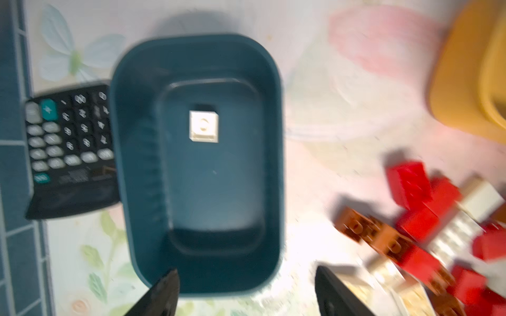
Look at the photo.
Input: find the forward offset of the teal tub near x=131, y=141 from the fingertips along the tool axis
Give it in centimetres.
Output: 11.8
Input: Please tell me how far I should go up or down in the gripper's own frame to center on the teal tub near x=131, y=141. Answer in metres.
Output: 0.027 up
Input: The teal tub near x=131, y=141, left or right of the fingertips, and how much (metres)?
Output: 0.123 to the left
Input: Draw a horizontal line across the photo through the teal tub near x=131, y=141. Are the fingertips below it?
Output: yes
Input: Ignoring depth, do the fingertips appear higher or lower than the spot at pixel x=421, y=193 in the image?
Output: lower
